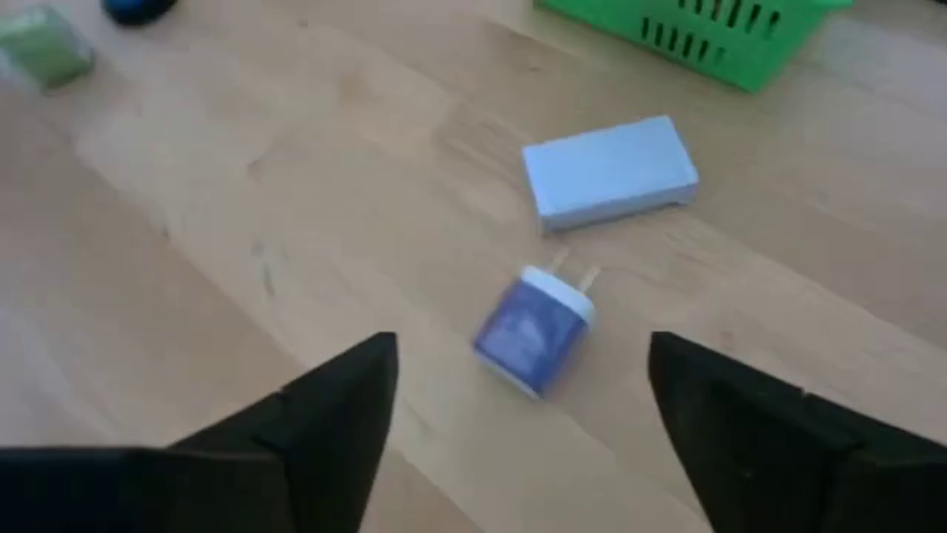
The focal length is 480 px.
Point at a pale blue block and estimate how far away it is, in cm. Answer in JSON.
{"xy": [610, 172], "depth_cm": 18.5}
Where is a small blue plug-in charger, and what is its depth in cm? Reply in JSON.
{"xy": [537, 324], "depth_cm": 15.2}
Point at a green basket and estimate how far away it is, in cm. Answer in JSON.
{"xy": [731, 37], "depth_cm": 19.0}
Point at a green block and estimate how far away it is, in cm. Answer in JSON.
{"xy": [45, 52], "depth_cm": 26.1}
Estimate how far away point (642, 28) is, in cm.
21.6
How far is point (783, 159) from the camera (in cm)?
19.5
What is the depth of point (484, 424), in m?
0.17
